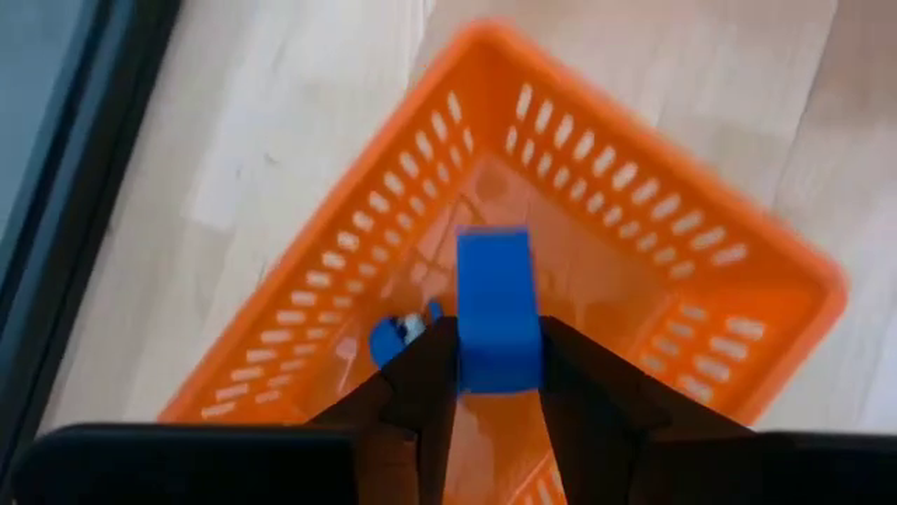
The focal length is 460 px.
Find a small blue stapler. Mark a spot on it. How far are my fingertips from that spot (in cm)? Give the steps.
Where the fingertips would meet: at (494, 336), depth ≈ 11.0 cm
Small blue stapler: at (498, 309), depth ≈ 9.3 cm
Ahead = object depth - fingertip depth = 9.3 - 11.0 = -1.7 cm
Right of the fingertips ≈ -0.1 cm
Down from the fingertips ≈ -0.8 cm
Distance = √(ahead² + right² + down²) = √((-1.7)² + (-0.1)² + (-0.8)²) = 1.9 cm
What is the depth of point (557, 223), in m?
0.17
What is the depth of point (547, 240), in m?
0.17
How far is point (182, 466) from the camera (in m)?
0.04
